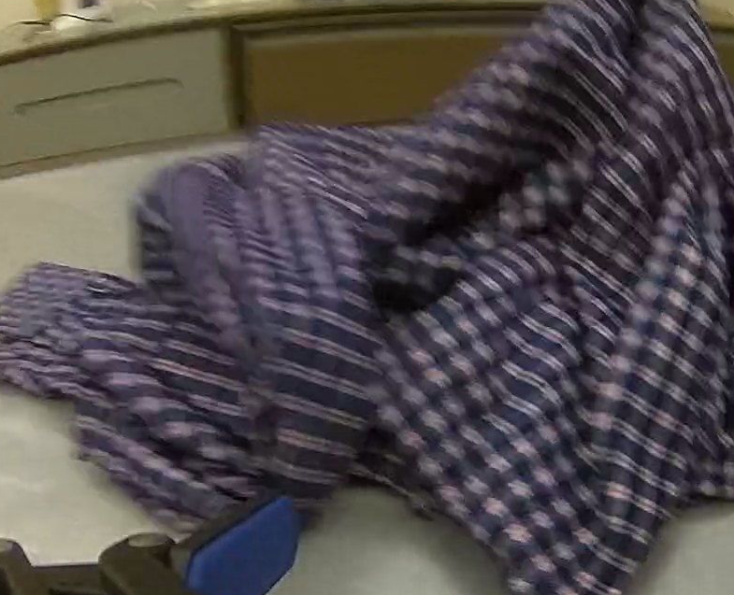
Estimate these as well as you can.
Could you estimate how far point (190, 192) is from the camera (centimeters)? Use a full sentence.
The range from the camera to point (190, 192) is 30.2 cm.
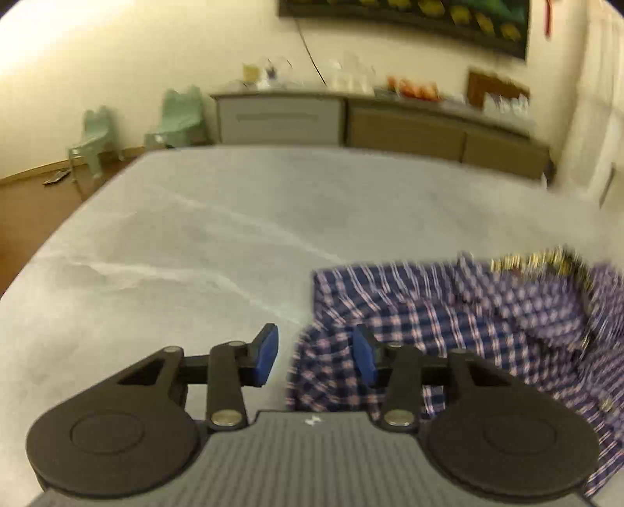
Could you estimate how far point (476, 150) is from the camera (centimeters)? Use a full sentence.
The range from the camera to point (476, 150) is 120.7 cm.
